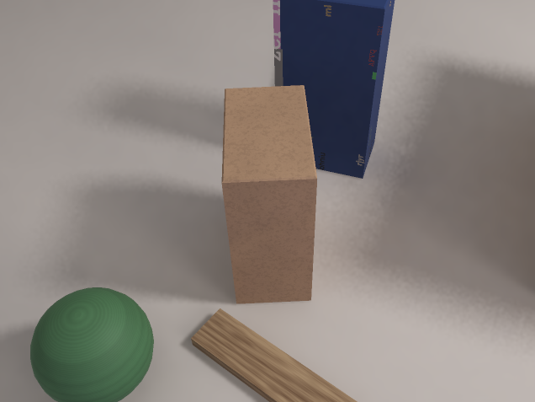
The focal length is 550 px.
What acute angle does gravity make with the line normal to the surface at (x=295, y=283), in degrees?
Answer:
About 90°.
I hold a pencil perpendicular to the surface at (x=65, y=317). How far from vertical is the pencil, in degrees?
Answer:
About 10°.
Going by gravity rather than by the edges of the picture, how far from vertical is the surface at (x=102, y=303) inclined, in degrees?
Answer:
About 67°.
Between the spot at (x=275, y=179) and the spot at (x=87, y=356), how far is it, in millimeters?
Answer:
About 112 mm.
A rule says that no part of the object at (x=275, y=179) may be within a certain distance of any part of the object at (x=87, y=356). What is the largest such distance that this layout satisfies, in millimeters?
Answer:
About 49 mm.
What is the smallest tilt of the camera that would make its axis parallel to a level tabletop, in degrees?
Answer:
About 46°.
